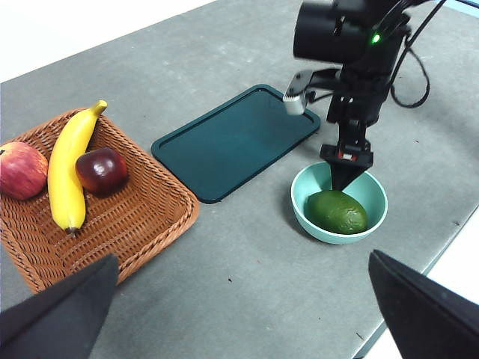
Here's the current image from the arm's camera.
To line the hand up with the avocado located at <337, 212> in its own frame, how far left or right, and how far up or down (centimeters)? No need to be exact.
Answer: right: 12; down: 12
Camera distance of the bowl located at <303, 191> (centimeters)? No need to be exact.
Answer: 48
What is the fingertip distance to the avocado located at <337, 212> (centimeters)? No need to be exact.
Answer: 34
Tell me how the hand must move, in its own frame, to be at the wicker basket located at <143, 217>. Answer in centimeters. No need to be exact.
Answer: left: 14; down: 14; forward: 31
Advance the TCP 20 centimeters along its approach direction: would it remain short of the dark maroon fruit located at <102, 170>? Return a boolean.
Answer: True
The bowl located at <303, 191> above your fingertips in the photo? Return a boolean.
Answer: True
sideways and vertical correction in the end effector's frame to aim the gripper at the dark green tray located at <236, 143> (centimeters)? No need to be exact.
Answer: left: 2; down: 7
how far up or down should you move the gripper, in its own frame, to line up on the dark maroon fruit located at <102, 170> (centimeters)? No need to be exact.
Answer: down: 7
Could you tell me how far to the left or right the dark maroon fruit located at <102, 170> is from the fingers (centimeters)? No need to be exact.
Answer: left: 19
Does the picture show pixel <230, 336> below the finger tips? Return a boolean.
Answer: True
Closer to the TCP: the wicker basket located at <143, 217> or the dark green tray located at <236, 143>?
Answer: wicker basket
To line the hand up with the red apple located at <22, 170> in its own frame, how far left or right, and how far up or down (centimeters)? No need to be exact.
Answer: left: 28; down: 7
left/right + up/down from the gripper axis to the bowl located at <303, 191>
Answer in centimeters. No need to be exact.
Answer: right: 8; down: 11
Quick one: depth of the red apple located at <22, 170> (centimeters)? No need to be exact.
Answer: 43
